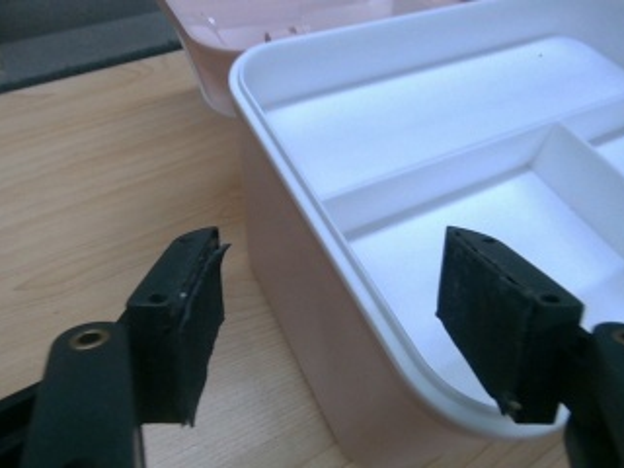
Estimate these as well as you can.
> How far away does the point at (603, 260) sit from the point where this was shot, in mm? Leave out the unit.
176
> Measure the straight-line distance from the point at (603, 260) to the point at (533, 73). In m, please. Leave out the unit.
0.105
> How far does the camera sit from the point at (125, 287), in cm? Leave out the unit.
24.1
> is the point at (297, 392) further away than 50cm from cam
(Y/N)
N
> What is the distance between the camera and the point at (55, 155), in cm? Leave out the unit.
29.0
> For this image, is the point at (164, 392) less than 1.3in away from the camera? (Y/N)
N
